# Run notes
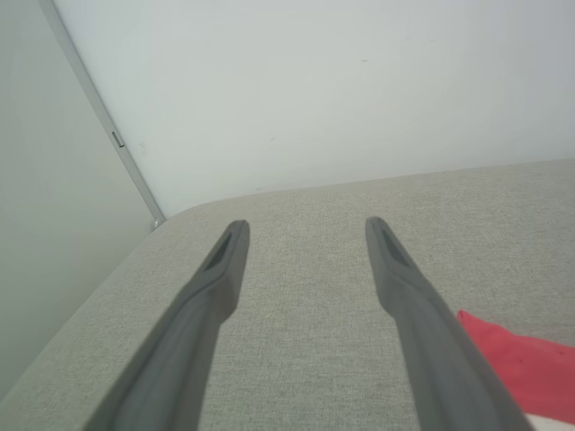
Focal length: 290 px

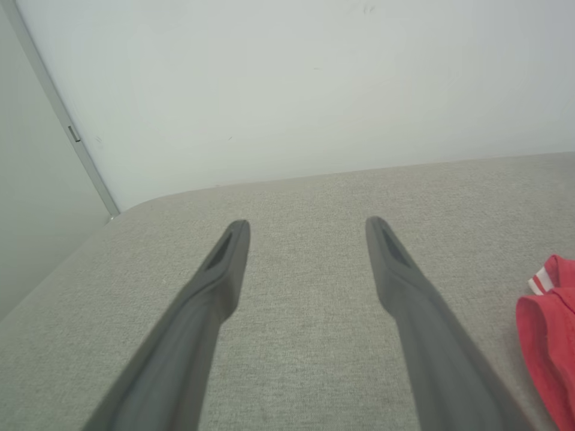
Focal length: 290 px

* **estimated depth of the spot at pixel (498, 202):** 0.323m.
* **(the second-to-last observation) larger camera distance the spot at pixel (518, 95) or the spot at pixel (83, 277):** The spot at pixel (83, 277).
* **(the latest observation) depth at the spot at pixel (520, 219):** 0.290m.
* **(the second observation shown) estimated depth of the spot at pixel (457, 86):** 0.552m.
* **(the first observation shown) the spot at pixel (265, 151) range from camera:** 0.661m.
